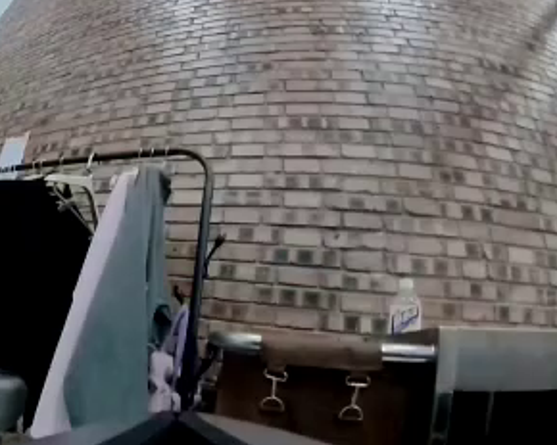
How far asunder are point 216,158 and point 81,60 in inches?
44.02

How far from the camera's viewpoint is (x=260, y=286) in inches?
32.63

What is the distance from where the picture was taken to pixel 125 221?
0.425m

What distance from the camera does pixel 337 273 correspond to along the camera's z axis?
2.777 ft

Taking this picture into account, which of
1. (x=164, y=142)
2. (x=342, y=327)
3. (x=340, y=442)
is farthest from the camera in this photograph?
(x=164, y=142)

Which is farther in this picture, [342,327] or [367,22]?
[367,22]

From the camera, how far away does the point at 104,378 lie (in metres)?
0.314

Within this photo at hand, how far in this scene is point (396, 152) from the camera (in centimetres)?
100.1

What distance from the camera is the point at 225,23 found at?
1293mm

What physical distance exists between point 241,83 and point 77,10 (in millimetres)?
1612

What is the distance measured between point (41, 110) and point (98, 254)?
1356 mm

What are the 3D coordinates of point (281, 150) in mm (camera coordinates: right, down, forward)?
(14, -241, 1000)

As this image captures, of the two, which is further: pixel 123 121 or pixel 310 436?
pixel 123 121

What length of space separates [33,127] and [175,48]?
2.693ft

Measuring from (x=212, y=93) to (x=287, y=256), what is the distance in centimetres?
71.6

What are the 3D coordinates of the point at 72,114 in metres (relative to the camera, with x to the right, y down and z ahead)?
(-0.929, -0.560, 1.119)

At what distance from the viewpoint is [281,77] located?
113.2cm

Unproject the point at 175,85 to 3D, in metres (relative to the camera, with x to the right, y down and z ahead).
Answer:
(-0.399, -0.595, 1.139)

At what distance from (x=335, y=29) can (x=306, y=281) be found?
1114 millimetres

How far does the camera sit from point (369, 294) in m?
0.826

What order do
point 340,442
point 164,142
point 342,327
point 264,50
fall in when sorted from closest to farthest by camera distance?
point 340,442 < point 342,327 < point 164,142 < point 264,50

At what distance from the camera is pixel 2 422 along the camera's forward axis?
0.067 meters
